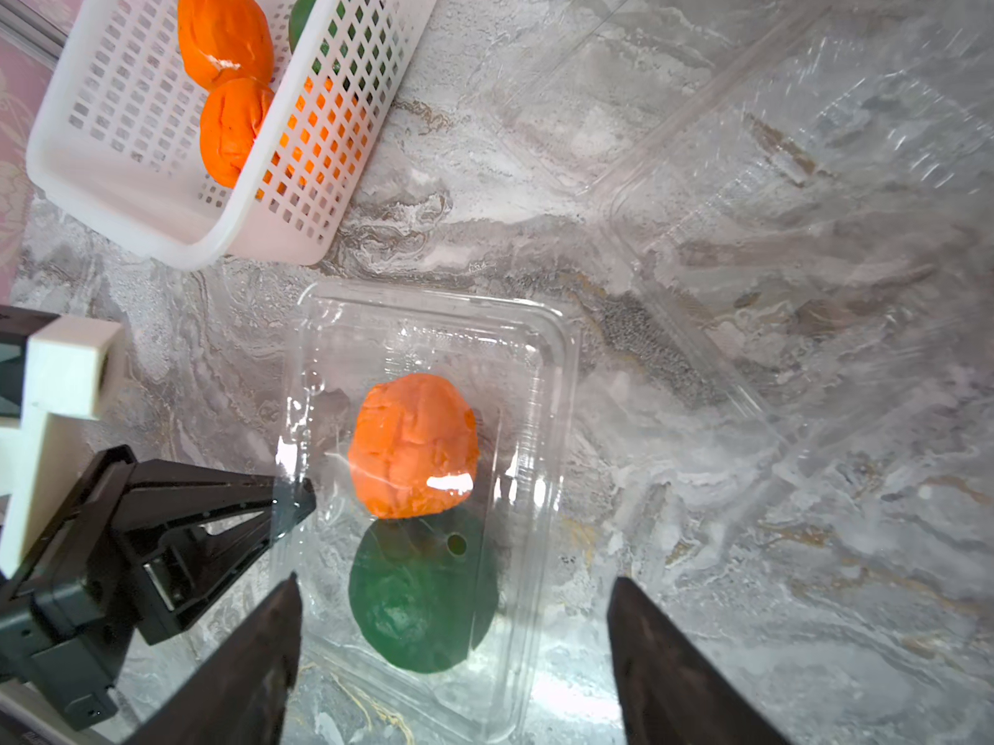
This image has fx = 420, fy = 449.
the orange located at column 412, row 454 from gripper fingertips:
0.09 meters
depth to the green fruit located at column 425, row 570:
0.19 meters
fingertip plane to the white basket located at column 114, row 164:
0.33 meters
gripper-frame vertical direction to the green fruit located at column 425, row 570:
down
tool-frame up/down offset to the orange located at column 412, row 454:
down 0.03 meters
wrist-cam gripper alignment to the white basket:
left 0.29 meters; up 0.07 meters
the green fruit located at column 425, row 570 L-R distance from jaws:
left 0.01 meters
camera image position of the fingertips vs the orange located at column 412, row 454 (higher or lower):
lower
